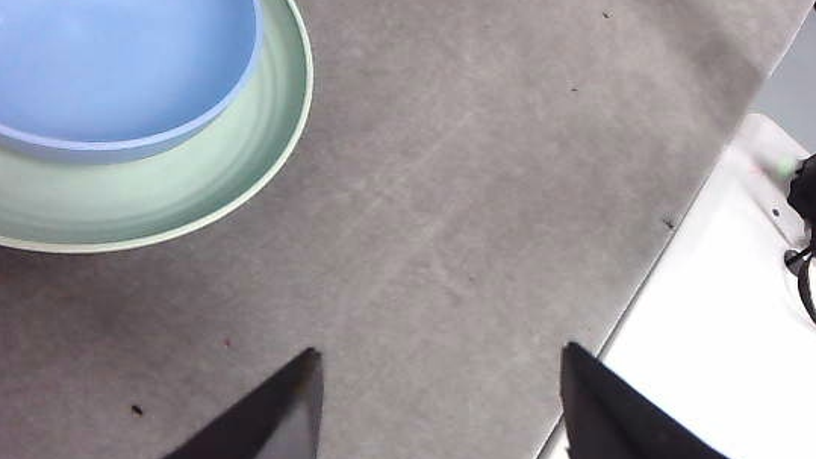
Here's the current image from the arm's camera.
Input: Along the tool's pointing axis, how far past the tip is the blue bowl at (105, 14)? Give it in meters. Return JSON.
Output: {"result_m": 0.22}
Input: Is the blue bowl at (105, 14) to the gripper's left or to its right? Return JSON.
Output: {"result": "left"}
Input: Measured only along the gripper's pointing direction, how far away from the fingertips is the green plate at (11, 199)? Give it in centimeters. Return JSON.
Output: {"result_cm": 15}
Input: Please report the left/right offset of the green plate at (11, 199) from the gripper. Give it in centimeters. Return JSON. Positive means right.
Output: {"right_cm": -17}
